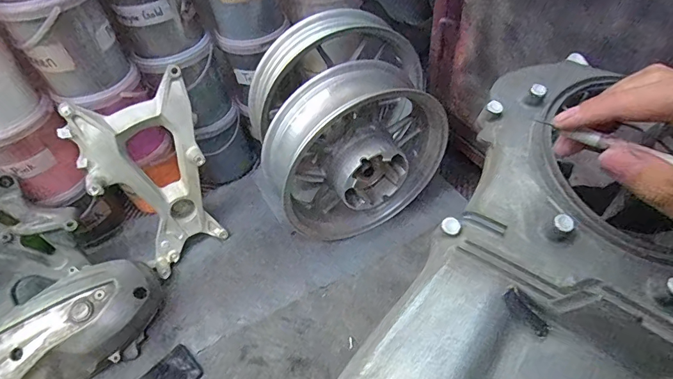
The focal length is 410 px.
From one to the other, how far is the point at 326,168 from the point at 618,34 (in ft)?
1.601

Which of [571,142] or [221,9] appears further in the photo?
[221,9]

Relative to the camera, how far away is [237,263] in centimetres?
86.9

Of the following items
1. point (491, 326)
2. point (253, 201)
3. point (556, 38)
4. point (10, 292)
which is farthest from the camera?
point (253, 201)

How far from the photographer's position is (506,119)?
28.8 cm

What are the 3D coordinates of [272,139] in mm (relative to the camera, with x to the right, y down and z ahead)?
(-121, -95, 769)

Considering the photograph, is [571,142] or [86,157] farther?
[86,157]

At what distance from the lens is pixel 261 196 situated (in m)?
0.977

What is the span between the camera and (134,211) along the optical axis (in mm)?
973

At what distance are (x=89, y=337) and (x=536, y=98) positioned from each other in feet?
2.554

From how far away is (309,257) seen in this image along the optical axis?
0.859 meters

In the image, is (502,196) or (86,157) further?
(86,157)

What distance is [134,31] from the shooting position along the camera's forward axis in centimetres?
76.0

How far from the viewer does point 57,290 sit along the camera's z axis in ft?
2.333

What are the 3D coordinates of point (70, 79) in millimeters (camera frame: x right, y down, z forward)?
(-468, -194, 715)

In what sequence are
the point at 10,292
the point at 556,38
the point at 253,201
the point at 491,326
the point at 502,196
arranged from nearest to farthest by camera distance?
the point at 491,326 < the point at 502,196 < the point at 556,38 < the point at 10,292 < the point at 253,201

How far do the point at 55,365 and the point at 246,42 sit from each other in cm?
68.0

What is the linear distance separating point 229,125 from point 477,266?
0.820m

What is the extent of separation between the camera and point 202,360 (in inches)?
29.00

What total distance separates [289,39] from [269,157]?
0.772 ft

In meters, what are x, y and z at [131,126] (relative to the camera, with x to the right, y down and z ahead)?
(-0.392, -0.120, 0.775)

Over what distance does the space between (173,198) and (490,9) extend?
0.702m

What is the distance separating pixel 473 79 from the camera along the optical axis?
31.46 inches
